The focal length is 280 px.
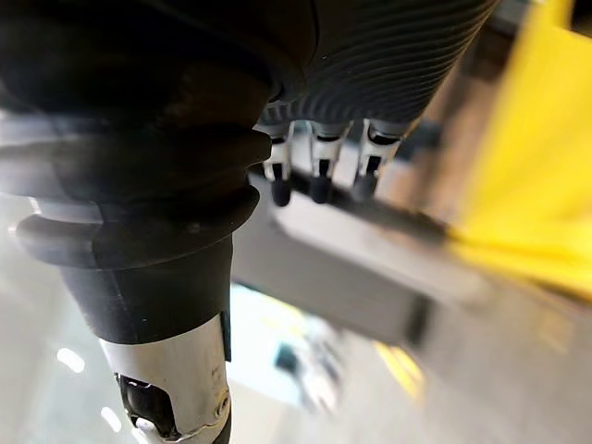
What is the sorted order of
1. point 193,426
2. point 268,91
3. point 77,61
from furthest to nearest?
point 193,426, point 268,91, point 77,61

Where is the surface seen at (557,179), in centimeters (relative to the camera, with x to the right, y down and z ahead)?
(22.1, -4.5, 23.0)

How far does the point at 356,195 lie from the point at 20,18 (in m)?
0.179

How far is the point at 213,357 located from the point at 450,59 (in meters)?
0.102

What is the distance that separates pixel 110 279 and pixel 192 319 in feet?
0.068

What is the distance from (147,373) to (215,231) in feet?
0.143

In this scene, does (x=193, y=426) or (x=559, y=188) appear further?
(x=559, y=188)

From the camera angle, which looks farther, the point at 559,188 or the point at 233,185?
the point at 559,188

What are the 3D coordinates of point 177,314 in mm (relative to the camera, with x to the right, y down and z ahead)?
(-26, 19, 66)

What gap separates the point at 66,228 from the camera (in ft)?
0.170

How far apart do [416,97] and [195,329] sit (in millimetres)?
90

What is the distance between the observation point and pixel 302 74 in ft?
0.201

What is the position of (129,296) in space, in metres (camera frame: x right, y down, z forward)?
(-0.034, 0.013, 0.060)

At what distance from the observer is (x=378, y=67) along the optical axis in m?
0.068

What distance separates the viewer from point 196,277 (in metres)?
0.063

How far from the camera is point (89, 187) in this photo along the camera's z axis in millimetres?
46

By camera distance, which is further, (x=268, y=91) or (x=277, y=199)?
(x=277, y=199)

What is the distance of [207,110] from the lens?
50mm

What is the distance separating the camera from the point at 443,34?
0.061 meters

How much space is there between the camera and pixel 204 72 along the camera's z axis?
46 millimetres

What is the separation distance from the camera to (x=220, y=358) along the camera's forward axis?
3.20 inches

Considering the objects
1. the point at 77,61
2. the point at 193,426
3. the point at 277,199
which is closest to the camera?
the point at 77,61

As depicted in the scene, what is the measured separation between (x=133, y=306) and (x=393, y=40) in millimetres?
80
